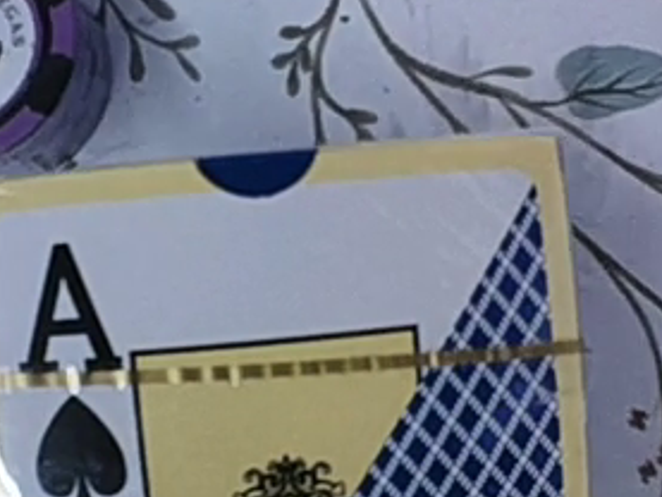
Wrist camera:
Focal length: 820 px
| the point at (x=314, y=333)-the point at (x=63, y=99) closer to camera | The point at (x=314, y=333). |
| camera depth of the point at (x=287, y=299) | 7.9 centimetres. |
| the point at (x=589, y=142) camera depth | 14.6 centimetres. |
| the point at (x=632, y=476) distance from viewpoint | 14.3 centimetres. |
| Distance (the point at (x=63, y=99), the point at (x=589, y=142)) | 9.3 centimetres. |
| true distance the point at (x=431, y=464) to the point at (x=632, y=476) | 8.2 centimetres. |
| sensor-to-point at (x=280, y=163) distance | 8.0 centimetres. |
